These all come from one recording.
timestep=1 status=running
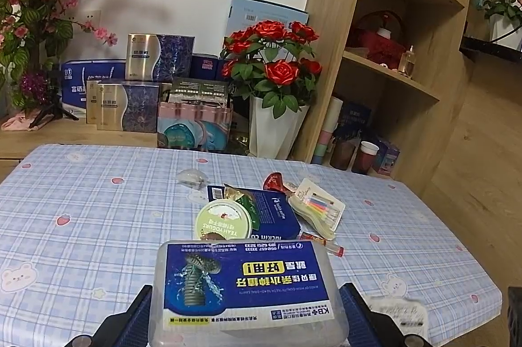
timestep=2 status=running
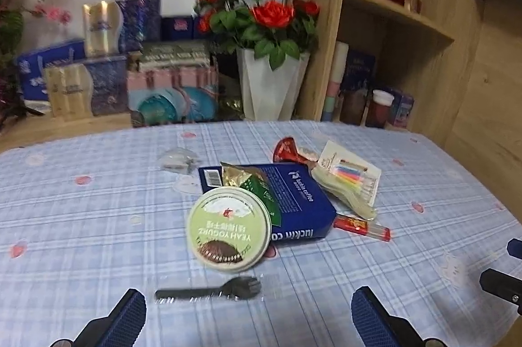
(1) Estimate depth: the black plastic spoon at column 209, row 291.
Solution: 26.4 centimetres
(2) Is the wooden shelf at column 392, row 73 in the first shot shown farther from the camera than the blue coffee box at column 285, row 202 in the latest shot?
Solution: yes
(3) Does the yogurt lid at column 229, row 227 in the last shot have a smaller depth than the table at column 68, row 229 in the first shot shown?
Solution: yes
